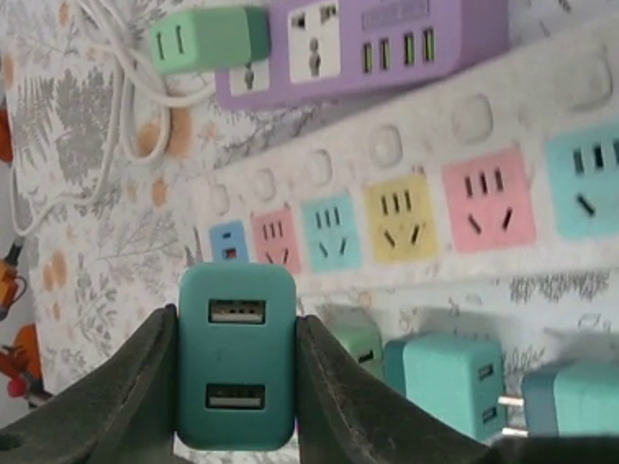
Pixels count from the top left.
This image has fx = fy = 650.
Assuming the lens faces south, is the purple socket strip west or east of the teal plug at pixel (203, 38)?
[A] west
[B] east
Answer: A
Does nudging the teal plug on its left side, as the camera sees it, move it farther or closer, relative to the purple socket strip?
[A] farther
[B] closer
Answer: B
